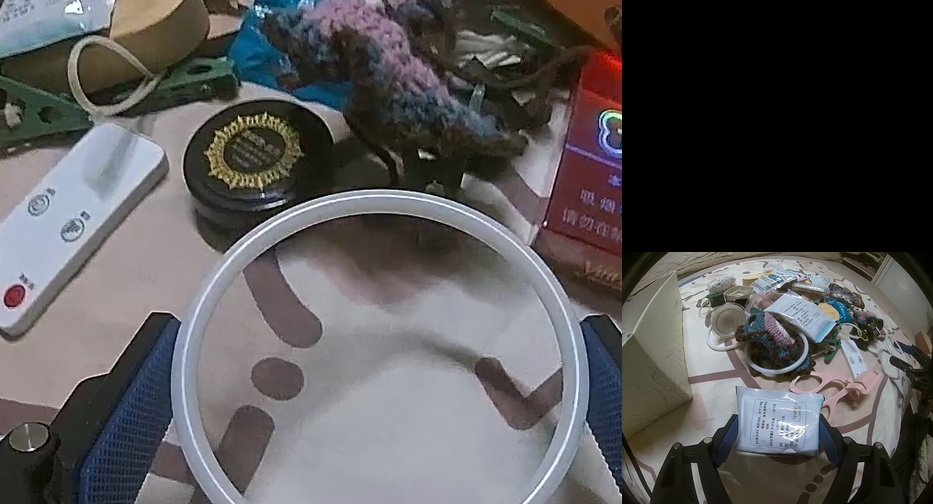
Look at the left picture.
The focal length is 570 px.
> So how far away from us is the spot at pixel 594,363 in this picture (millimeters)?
Looks like 100 mm.
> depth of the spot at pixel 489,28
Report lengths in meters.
Approximately 0.19 m.
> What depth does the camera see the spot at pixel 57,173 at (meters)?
0.19 m or so.
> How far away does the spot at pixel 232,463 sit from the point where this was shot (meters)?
About 0.14 m.
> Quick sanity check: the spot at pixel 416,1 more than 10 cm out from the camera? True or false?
True
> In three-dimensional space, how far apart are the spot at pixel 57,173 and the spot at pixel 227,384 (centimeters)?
approx 10 cm
